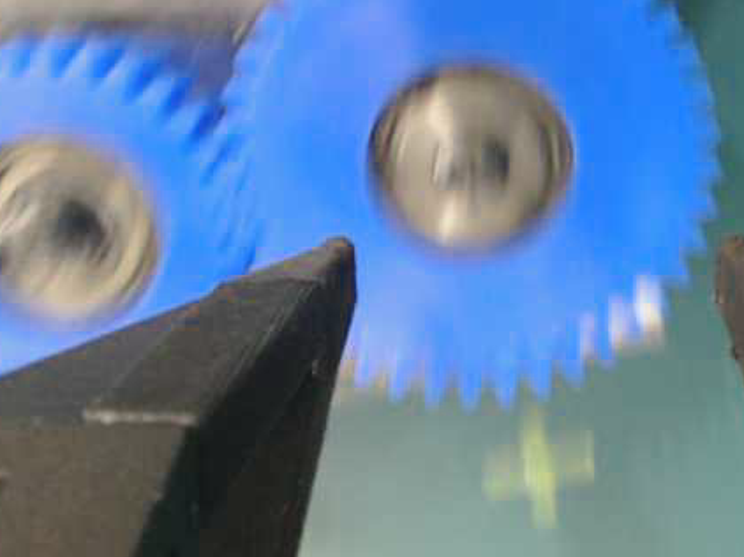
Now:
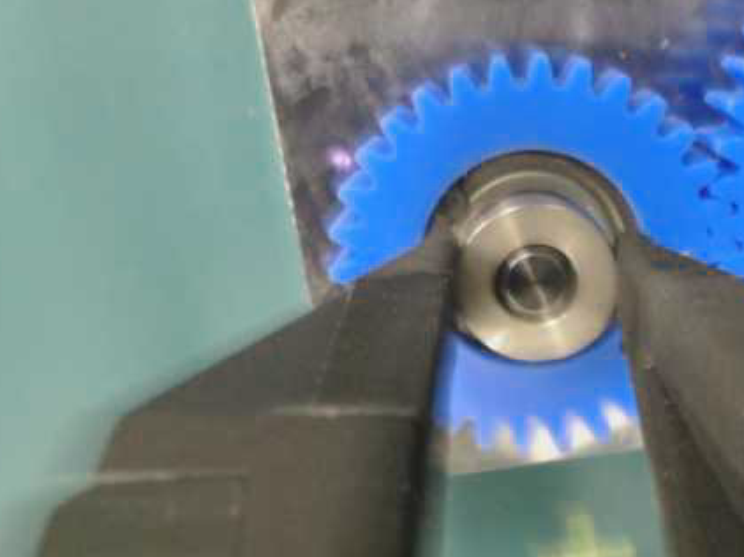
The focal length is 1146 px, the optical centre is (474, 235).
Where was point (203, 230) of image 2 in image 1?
out of view
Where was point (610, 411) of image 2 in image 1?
hidden
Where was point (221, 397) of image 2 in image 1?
on the gripper
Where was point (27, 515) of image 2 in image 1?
out of view
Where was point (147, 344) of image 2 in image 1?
out of view
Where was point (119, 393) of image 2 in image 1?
out of view
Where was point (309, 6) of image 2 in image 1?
out of view
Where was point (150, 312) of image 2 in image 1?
out of view
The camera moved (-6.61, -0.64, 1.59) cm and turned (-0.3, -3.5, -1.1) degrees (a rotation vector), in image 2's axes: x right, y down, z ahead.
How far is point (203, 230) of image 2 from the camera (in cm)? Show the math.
Same point in image 1: out of view, so can't triangulate
Estimated depth ≈ 24.1 cm
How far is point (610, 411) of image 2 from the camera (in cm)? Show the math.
Same point in image 1: hidden, so can't triangulate
Estimated depth ≈ 18.0 cm
